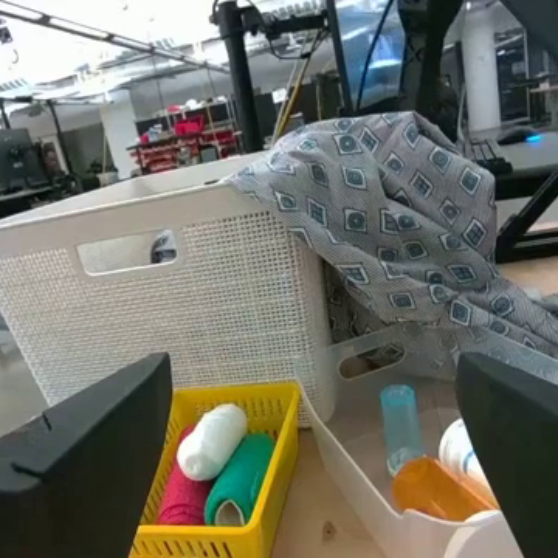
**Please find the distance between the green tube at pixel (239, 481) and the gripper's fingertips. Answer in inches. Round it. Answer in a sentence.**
The green tube at pixel (239, 481) lies roughly 9 in from the fingertips.

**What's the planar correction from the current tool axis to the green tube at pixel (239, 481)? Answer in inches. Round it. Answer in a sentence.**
The alignment correction needed for the green tube at pixel (239, 481) in gripper coordinates is 1 in to the left and 7 in down.

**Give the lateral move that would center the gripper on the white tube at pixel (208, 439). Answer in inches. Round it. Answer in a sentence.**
The lateral shift required before the jaws line up with the white tube at pixel (208, 439) is 2 in to the left.

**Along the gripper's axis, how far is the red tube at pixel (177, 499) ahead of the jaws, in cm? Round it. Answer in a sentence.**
The forward distance from the fingertips along the gripper's axis to the red tube at pixel (177, 499) is 16 cm.

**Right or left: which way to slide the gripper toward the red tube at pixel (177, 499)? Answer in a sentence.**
The side of the gripper that the red tube at pixel (177, 499) is on is the left.

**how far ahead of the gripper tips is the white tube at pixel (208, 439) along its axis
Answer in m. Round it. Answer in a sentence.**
Counting only the direction the gripper points, the white tube at pixel (208, 439) is ahead of the jaw tips by 0.18 m.

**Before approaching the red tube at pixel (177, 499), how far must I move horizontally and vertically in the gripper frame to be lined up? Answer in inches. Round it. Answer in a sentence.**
To line the gripper up with the red tube at pixel (177, 499) in its own frame, it should move 3 in to the left and 7 in down.

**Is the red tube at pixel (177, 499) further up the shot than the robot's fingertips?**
No.

